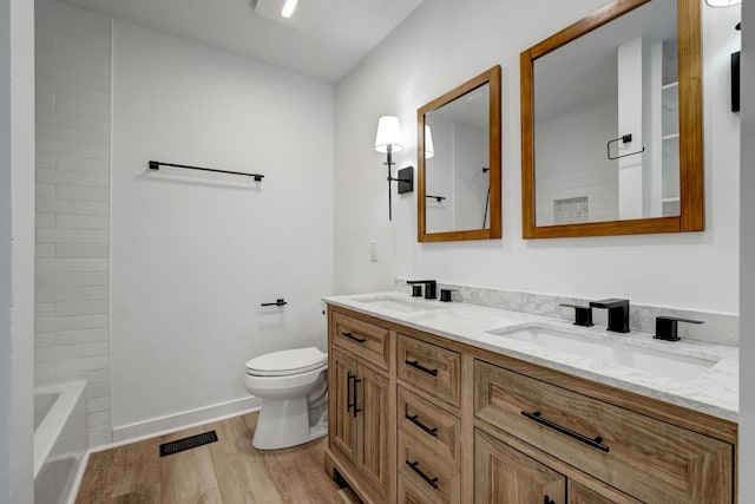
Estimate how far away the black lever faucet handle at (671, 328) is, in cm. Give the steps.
Edges: (655, 319), (703, 323)
Real size ≈ 14.1 cm
Apparent size = √((703 − 655)² + (323 − 319)²) = 48 px
Focal length ≈ 350 px
Depth = focal length × real size / apparent size = 350 × 14.1 / 48 = 102.8 cm
